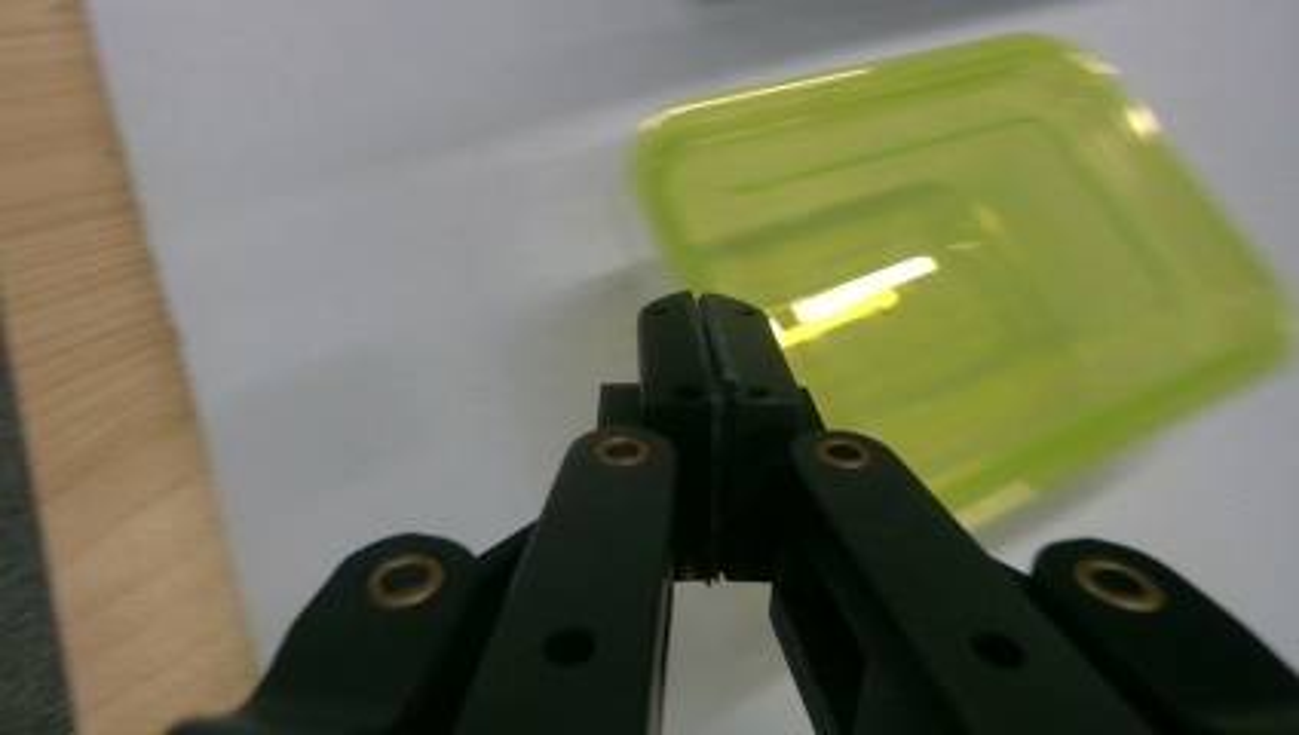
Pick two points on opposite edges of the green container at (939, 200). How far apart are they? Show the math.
Physical size ≈ 15.8 cm
Edges: (861, 67), (1081, 470)
Size in the image = √((1081 - 861)² + (470 - 67)²) = 459 px
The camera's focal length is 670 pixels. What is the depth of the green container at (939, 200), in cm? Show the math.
Distance from the camera = focal length × physical size / size in the image = 670 × 15.8 / 459 = 23.1 cm
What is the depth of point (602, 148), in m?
0.209
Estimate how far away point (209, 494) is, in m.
0.152
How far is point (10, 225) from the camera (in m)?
0.169
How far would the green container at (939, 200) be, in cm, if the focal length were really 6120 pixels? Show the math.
Distance from the camera = focal length × physical size / size in the image = 6120 × 15.8 / 459 = 210.7 cm
